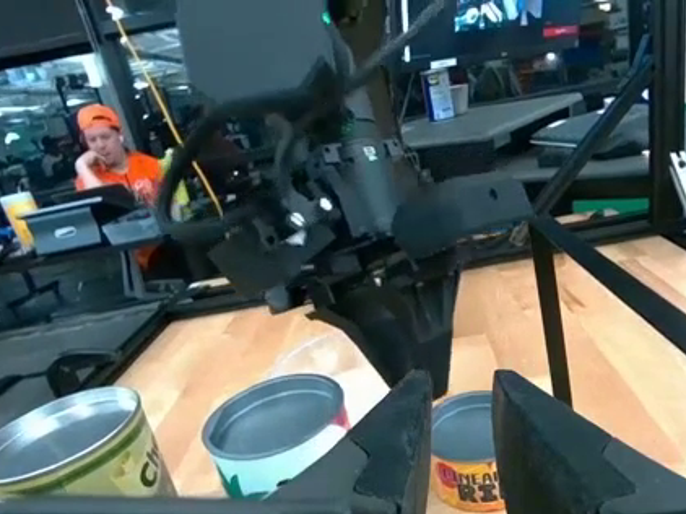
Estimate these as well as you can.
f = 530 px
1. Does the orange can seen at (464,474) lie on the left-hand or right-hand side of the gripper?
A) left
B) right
B) right
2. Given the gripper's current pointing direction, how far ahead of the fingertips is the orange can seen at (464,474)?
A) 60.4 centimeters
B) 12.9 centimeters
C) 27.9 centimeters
B) 12.9 centimeters
